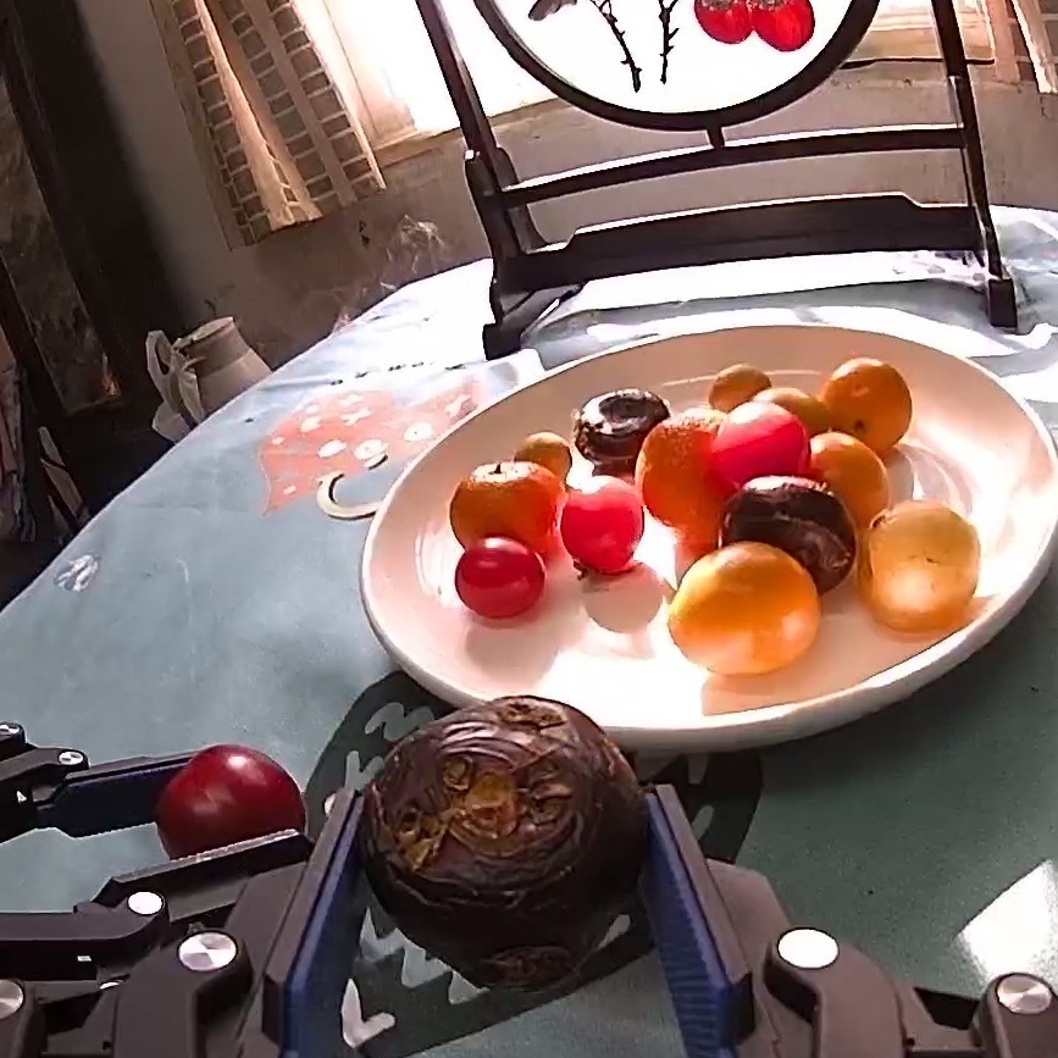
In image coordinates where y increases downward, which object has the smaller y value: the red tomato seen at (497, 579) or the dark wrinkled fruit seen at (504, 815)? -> the red tomato
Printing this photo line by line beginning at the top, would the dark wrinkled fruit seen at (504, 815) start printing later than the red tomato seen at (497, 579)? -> yes
